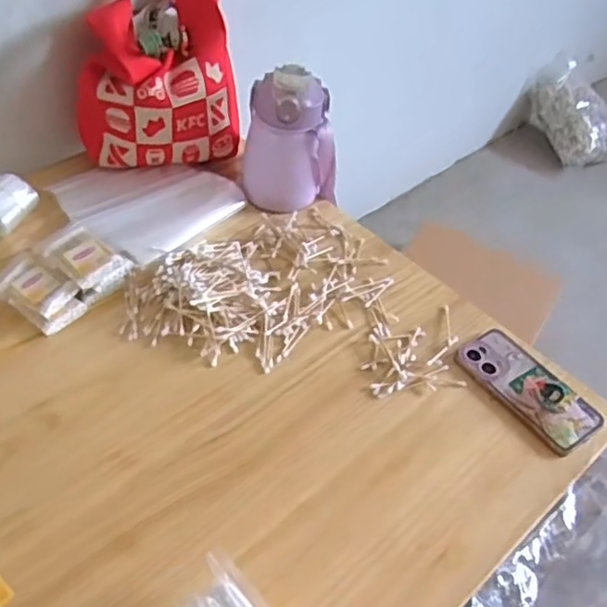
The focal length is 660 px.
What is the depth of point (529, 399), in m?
0.727
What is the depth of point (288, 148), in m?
0.836
